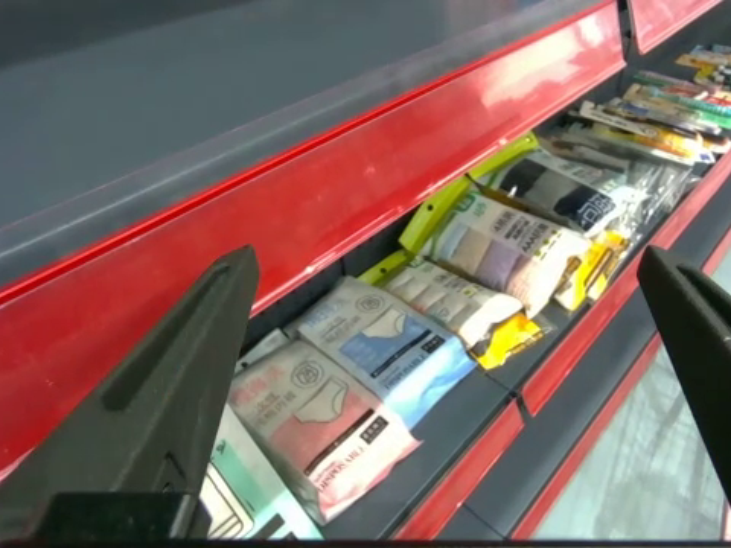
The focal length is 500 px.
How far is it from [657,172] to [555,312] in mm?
346

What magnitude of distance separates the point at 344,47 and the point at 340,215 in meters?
0.08

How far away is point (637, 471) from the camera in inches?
39.02

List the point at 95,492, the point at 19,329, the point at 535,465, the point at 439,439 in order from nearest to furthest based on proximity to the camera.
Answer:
the point at 95,492, the point at 19,329, the point at 439,439, the point at 535,465

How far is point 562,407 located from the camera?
0.97 m

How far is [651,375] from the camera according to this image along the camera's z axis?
114.5cm

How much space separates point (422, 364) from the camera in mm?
566

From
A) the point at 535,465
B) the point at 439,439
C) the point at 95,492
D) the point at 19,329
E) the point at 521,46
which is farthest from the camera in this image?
the point at 535,465

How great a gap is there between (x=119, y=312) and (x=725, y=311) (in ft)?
0.49

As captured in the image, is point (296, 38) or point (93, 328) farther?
point (296, 38)

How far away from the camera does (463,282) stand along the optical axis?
0.66 metres

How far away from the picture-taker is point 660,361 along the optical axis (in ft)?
3.84

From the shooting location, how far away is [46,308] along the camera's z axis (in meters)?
0.13

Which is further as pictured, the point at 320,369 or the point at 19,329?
the point at 320,369

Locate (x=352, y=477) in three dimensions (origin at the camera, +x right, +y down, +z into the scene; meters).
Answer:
(-0.012, 0.200, 0.493)

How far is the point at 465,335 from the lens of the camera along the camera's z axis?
0.60 meters

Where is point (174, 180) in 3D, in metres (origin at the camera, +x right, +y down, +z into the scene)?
(-0.055, -0.027, 0.152)

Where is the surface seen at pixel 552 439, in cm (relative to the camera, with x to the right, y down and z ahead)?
(35.5, 31.6, 92.6)

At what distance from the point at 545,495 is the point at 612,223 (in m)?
0.51

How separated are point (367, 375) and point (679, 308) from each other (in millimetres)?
473

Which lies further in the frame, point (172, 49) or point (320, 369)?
point (320, 369)

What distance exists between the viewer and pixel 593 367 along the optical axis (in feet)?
3.37

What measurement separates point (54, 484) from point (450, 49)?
0.20 meters
